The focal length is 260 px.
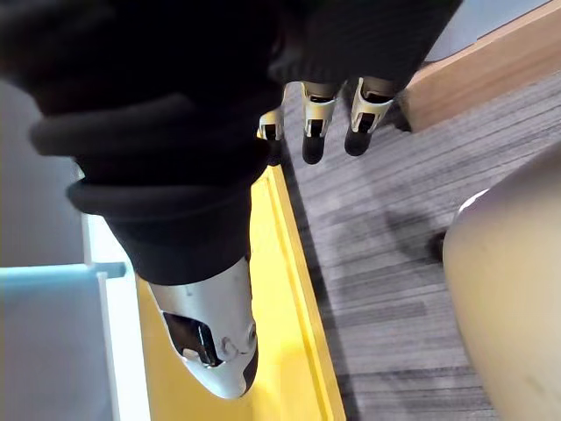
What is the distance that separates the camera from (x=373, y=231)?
0.610 m

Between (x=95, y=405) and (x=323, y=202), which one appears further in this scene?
(x=95, y=405)

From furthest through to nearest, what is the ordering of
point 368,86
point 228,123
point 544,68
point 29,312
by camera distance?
point 29,312
point 544,68
point 368,86
point 228,123

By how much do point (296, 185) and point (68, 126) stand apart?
2.258 feet

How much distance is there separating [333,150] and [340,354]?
1.611 feet

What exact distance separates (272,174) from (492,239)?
18.63 inches

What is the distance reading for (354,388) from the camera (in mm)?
588

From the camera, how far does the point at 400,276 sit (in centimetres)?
57.2

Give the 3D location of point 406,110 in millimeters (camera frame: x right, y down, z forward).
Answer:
(241, -199, 486)

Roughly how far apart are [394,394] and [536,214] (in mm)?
630

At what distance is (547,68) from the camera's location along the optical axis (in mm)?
461

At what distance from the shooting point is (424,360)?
1.737ft

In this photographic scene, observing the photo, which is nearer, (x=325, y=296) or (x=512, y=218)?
(x=512, y=218)

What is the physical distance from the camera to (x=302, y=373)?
0.442 m

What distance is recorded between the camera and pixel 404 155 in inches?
23.55

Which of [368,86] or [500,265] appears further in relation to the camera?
[368,86]

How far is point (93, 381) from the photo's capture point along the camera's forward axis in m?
0.853

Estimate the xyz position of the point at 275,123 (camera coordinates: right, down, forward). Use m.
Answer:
(0.001, -0.052, 0.144)

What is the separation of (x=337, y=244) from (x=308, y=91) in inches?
21.12

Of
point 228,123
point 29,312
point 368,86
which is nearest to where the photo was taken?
point 228,123

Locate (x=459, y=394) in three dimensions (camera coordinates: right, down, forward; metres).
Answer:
(0.348, 0.326, 0.495)

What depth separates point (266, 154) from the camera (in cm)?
6.4

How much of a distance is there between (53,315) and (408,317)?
1004 mm
